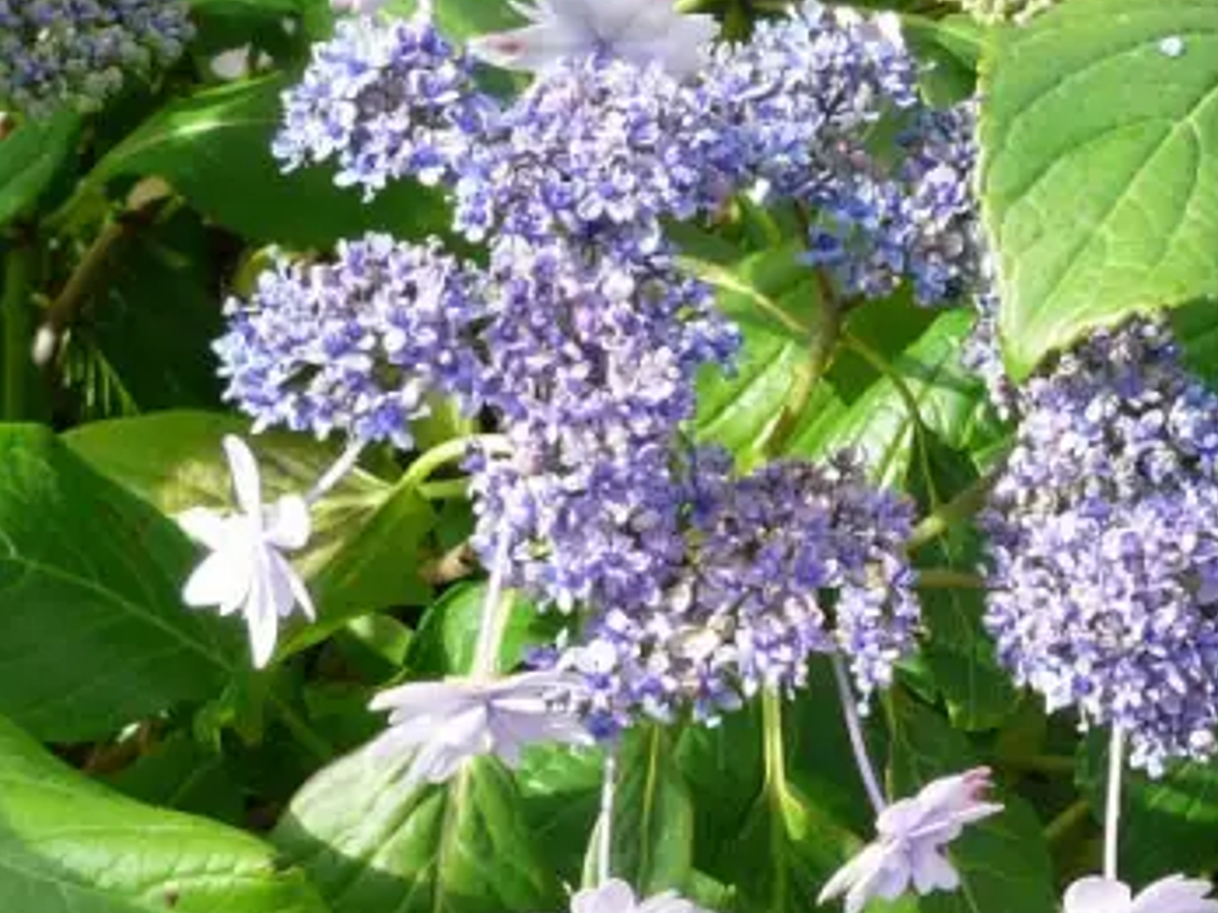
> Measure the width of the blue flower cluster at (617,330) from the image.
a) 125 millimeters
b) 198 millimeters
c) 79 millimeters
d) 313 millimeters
a
